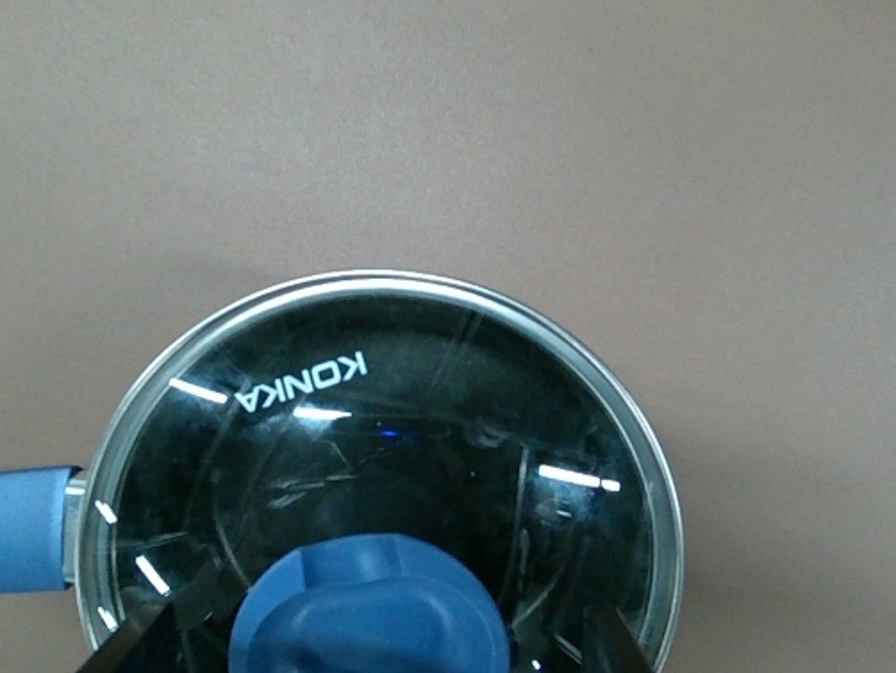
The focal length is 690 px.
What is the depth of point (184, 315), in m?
0.274
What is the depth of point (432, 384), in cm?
17.6
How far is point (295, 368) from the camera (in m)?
0.174
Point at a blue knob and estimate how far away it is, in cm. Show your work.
Pixel: (372, 639)
Endpoints: (229, 656), (509, 656)
Size in the image = 509 - 229 = 280 px
True size: about 5.8 cm
Distance = focal length * true size / size in the image = 690 * 5.8 / 280 = 14.3 cm
